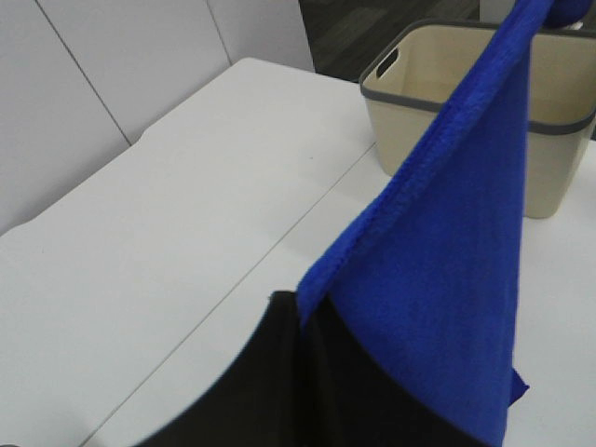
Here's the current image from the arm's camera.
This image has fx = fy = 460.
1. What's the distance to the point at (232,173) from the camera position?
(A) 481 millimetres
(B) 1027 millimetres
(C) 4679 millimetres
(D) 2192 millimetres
B
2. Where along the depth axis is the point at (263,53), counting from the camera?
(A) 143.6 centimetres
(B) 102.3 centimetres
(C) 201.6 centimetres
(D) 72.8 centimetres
A
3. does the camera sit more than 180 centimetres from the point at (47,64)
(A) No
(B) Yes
A
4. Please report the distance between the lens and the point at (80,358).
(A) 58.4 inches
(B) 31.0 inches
B
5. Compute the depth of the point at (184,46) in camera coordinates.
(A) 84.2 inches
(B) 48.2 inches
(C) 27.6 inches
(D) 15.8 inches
B
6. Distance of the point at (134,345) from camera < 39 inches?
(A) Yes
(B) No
A
